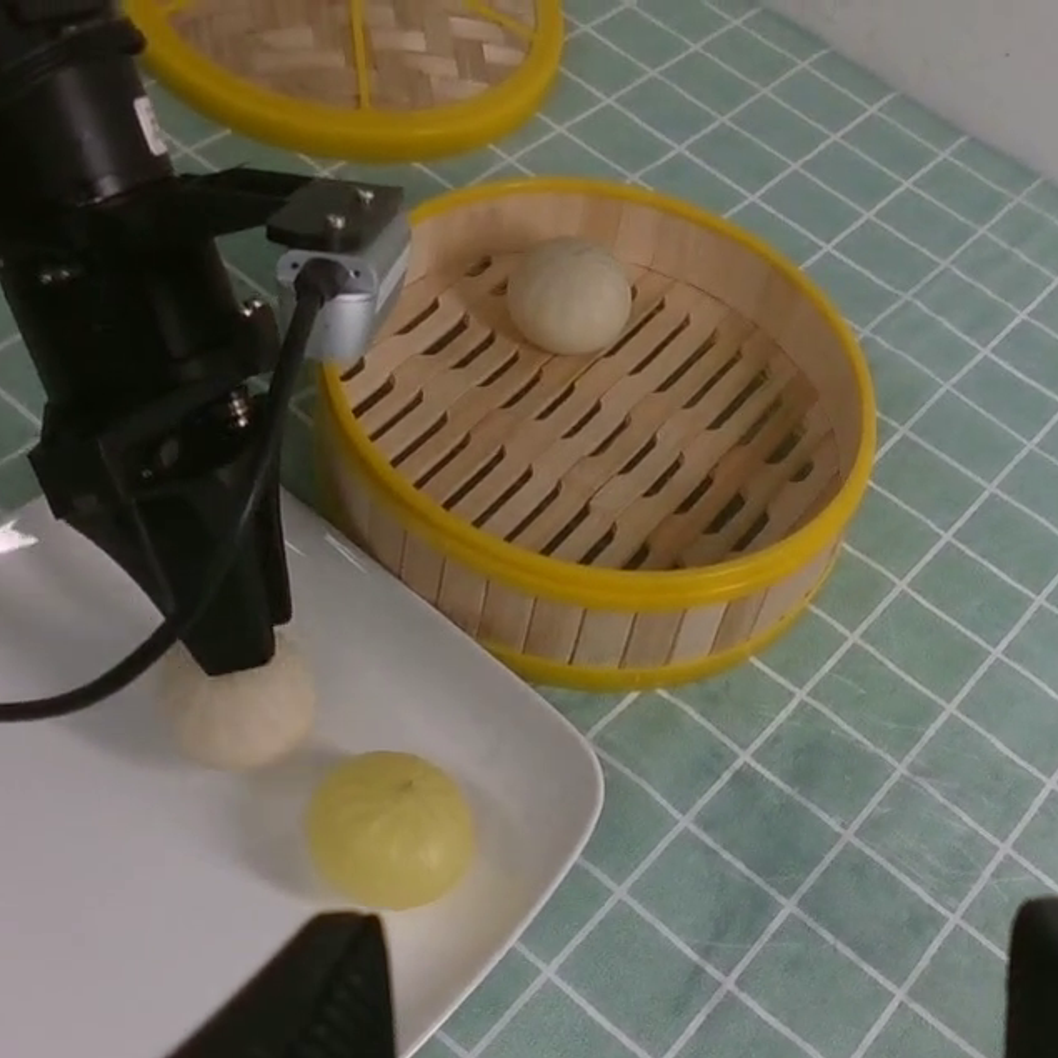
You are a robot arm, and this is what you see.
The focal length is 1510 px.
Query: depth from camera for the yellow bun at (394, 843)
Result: about 485 millimetres
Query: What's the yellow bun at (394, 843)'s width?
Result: about 55 millimetres
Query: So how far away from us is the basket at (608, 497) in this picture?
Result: about 613 millimetres
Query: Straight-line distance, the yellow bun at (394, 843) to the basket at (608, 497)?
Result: about 189 millimetres
